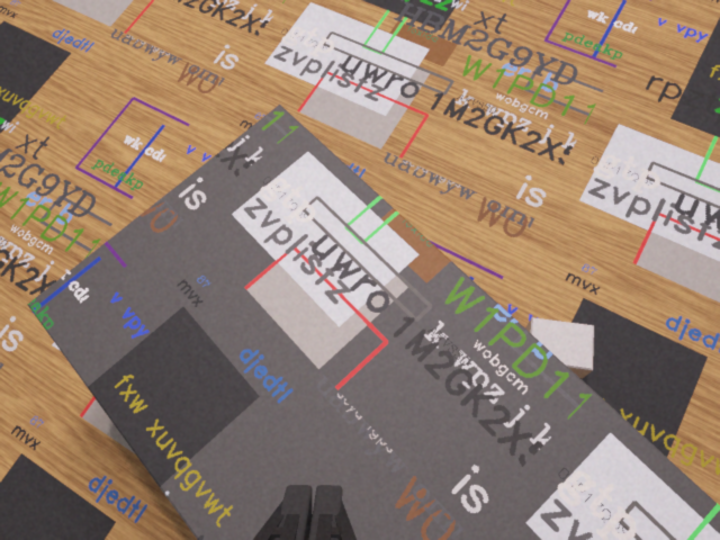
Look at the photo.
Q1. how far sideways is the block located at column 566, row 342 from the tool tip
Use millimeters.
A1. For the block located at column 566, row 342: 110 mm right.

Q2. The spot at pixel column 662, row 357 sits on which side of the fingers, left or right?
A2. That's right.

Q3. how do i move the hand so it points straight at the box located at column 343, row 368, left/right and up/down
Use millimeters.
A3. I'd say 6 mm right and 19 mm up.

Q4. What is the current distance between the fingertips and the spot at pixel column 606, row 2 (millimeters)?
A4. About 362 mm.

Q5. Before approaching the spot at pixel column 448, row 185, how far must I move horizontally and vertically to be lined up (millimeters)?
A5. Move 64 mm right and 93 mm up.

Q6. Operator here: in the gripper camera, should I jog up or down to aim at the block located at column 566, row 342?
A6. Up.

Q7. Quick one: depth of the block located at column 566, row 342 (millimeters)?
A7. I'd say 286 mm.

